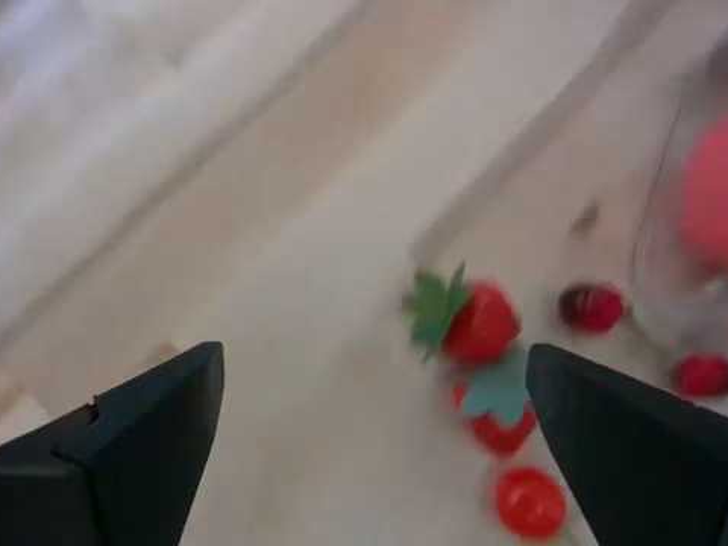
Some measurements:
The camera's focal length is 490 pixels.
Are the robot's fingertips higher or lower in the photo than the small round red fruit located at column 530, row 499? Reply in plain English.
In the photo, the robot's fingertips appear higher than the small round red fruit located at column 530, row 499.

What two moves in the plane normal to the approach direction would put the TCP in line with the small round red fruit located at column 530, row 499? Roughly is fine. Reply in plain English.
To line the gripper up with the small round red fruit located at column 530, row 499, it should move 61 millimetres right and 80 millimetres down.

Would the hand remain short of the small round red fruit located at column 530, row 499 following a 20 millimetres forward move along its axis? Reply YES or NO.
YES

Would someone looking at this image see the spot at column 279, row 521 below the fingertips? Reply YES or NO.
YES.

